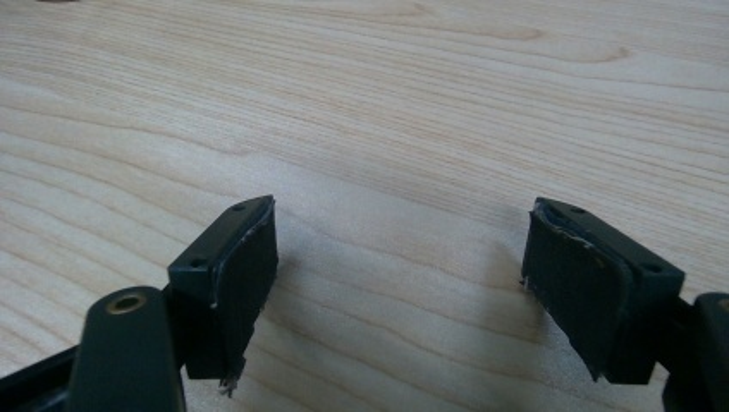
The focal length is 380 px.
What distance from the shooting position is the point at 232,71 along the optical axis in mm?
144

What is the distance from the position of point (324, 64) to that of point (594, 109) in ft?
0.33

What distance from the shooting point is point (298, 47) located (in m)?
0.15

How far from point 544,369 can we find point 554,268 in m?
0.03

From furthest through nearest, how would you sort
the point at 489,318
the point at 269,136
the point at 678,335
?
1. the point at 269,136
2. the point at 489,318
3. the point at 678,335

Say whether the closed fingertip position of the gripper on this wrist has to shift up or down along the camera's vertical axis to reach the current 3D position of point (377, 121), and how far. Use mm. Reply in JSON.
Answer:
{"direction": "up", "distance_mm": 36}

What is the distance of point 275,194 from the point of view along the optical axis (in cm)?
11.8

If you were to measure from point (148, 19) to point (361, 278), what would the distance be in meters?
0.15

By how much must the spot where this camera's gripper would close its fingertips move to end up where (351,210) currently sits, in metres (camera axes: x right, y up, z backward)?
(-0.013, 0.005, -0.003)

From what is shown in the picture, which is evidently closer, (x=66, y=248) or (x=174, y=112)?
(x=66, y=248)

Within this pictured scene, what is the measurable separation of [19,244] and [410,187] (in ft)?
0.39

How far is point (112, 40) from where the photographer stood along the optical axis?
153 millimetres

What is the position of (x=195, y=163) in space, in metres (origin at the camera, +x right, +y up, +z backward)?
(-0.056, 0.014, -0.123)

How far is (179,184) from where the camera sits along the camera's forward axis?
12.0cm

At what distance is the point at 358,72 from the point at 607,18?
11.1cm

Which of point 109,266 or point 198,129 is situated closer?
point 109,266

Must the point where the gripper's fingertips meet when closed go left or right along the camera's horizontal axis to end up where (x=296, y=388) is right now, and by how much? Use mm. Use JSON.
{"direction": "left", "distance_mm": 25}

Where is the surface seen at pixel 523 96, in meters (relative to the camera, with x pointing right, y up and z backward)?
(0.059, 0.040, -0.137)

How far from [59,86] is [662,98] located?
22.6cm

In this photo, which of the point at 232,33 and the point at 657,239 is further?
the point at 232,33

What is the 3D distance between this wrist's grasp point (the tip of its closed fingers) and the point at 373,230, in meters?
0.006

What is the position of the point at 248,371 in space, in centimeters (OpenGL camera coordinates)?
(-2.9, -4.2, -9.4)

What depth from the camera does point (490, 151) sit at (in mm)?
126

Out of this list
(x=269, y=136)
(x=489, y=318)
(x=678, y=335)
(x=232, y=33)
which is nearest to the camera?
(x=678, y=335)

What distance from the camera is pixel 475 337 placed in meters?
0.10

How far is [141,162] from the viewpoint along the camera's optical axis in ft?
0.41

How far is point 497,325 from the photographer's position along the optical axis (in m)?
0.10
